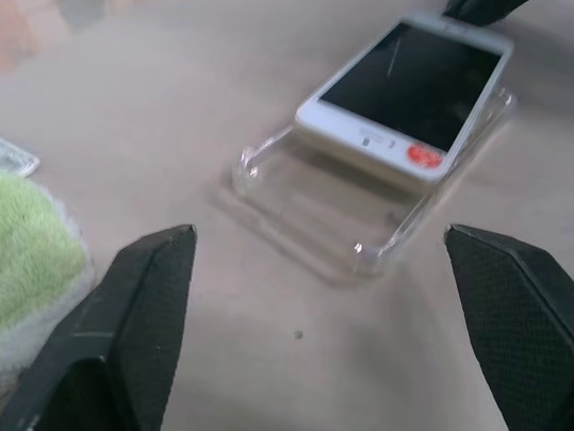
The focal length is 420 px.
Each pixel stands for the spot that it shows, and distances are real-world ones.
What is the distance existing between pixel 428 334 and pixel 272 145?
86mm

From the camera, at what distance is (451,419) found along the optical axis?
96 millimetres

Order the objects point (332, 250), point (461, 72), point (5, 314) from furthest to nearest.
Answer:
point (461, 72)
point (332, 250)
point (5, 314)

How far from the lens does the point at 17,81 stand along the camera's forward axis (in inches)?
6.90

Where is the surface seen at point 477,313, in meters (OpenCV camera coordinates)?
(0.040, 0.021, 0.089)

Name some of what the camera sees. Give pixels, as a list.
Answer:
- clear plastic phone case [310,194]

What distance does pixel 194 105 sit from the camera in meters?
0.172

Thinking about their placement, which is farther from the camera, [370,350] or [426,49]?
[426,49]

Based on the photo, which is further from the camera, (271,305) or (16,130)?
(16,130)

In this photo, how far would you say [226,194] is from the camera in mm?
142

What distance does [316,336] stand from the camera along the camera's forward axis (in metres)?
0.110

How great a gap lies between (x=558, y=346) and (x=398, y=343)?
51 mm

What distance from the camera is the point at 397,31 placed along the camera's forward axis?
0.198m

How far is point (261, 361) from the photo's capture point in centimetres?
10.4

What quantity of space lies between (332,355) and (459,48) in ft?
0.505

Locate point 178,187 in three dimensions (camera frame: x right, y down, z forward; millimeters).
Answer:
(-36, -9, 141)

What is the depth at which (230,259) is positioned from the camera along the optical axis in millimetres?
124

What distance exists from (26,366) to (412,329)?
0.096 m
